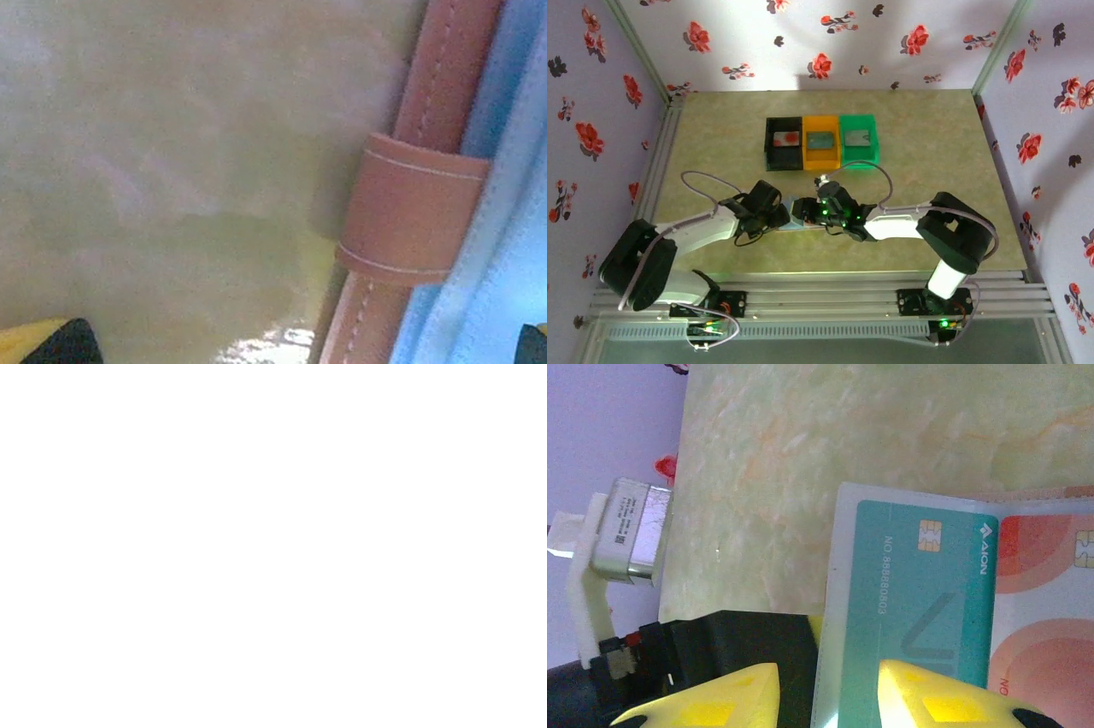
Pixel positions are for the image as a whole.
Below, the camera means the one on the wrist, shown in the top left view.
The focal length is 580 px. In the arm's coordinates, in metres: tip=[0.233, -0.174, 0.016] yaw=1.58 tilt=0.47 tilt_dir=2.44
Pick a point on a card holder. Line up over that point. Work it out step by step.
Card holder: at (416, 223)
Going straight down, the gripper lands at: (294, 298)
Offset right in the image ≈ 0.016 m
Offset up in the image ≈ 0.016 m
Image right, in the arm's axes = (cos(yaw), sin(yaw)) = (cos(1.58), sin(1.58)) = (-0.009, 1.000)
Image up, in the arm's axes = (-sin(yaw), cos(yaw)) = (-1.000, -0.009)
Move = offset right · image right + offset up · image up = 0.016 · (-0.009, 1.000) + 0.016 · (-1.000, -0.009) = (-0.016, 0.016) m
New position = tip + move = (0.233, -0.174) + (-0.016, 0.016) = (0.217, -0.158) m
Distance to move = √((-0.016)² + 0.016²) = 0.023 m
Already lined up (within 0.02 m)? 0.023 ≥ 0.02, so no
